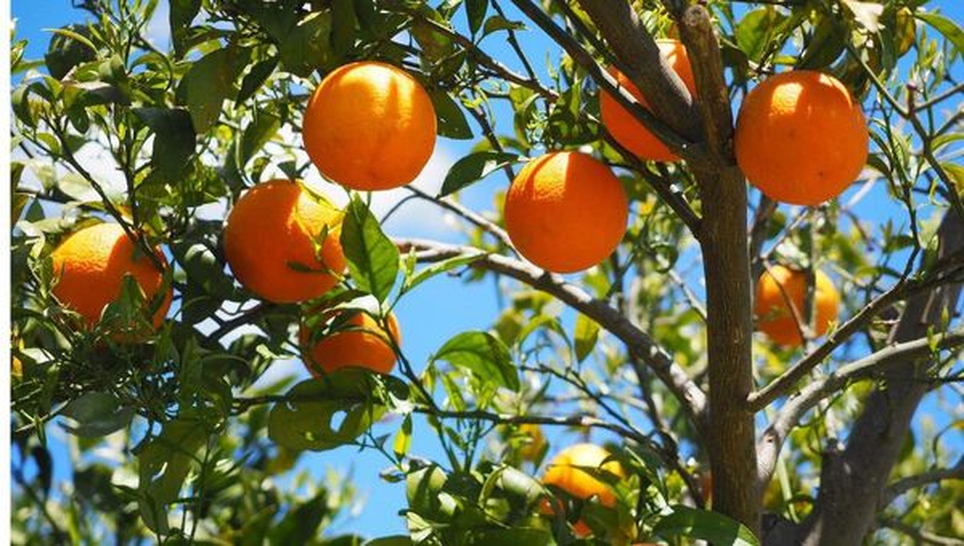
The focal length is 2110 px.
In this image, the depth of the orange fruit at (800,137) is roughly 1.12 m.
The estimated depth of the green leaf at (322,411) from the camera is 1.30 m.
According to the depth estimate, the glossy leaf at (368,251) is 1.22 m from the camera.
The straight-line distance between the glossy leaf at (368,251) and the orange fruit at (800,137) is 0.26 m.
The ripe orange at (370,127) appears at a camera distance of 1.15 m.
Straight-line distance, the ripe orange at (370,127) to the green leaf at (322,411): 0.23 m.
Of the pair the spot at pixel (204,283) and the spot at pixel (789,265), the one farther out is the spot at pixel (789,265).
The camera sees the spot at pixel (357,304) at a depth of 1.25 m.
